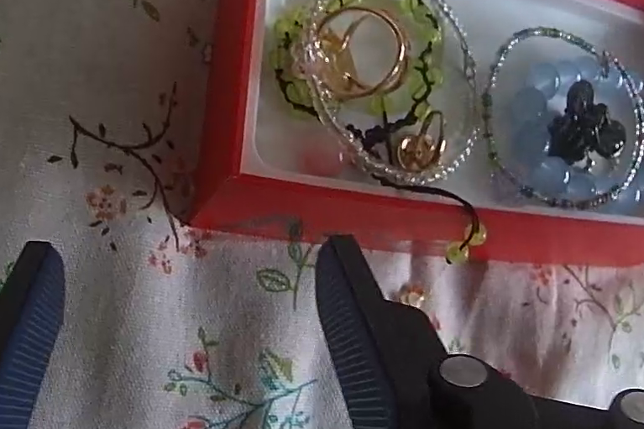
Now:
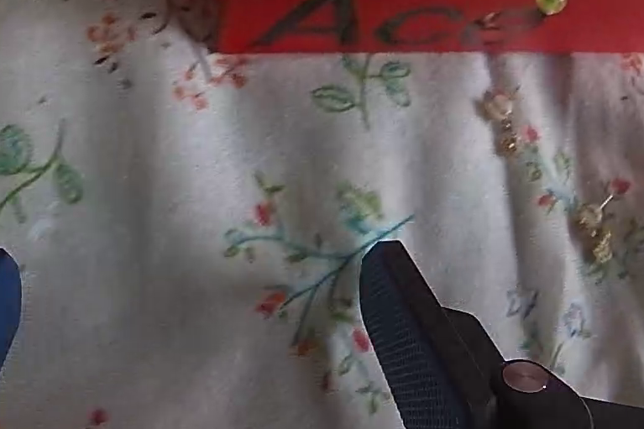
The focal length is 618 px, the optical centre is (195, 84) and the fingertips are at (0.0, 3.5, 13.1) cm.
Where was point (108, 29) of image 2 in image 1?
[105, 199]
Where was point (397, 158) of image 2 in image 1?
[313, 335]
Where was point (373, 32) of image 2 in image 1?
[315, 235]
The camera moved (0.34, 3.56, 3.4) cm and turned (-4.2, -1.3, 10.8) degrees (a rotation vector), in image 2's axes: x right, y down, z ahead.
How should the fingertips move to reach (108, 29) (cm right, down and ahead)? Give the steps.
In image 1: (105, 199)
Lens distortion: small
With the camera's turn undone = (105, 199) rotated by (4.2, 1.3, -10.8) degrees = (139, 166)
Disparity in y = 166 - 29 = 137 px
Pixels from centre = 166 - 84 = 82 px
Depth = (focal length * move down - pixels from centre * move ahead) / disparity = (618 * 3.56 - 82 * 3.4) / 137 = (2200.08 - 278.8) / 137 = 1921.28 / 137 = 14.0 cm
Right of the camera = (x - centre x) * depth / focal length = (108 - 195) * 14.0 / 618 = -2.0 cm
Down from the camera = (y - centre y) * depth / focal length = (29 - 84) * 14.0 / 618 = -1.2 cm
From the fingertips = (right, down, depth) - fingertips = (-2.0, -1.2, 14.0) - (0.0, 3.5, 13.1) = (-2.0, -4.7, 0.9) cm
Between the fingers? no
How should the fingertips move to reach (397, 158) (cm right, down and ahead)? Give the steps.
In image 1: (313, 335)
Lens distortion: too large to triangulate
Depth by eye ~ 14.0 cm
Right of the camera ~ 4.8 cm
Down from the camera ~ 1.8 cm
From the fingertips = (right, down, depth) - fingertips = (4.8, 1.8, 14.0) - (0.0, 3.5, 13.1) = (4.8, -1.7, 0.9) cm
Between the fingers? maybe
